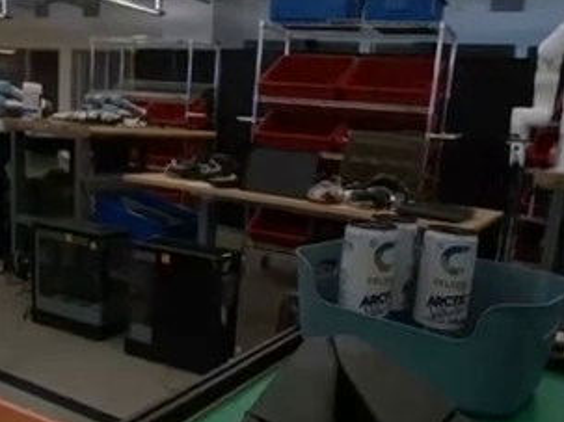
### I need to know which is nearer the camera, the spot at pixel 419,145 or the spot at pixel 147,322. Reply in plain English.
It looks like the spot at pixel 147,322 is nearer.

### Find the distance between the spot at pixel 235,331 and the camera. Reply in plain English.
The camera is 2.72m from the spot at pixel 235,331.

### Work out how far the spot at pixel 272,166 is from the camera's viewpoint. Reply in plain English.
It's about 2.88m away.

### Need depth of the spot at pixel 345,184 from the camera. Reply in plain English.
2.92m, roughly.

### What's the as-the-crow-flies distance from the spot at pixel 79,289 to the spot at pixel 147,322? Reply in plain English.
roughly 0.44m

